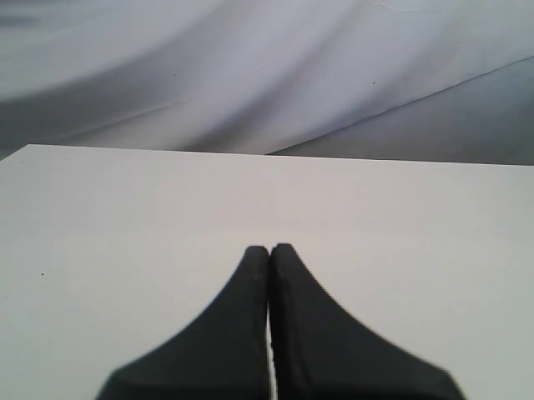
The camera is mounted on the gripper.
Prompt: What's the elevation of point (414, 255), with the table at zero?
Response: 0.0 centimeters

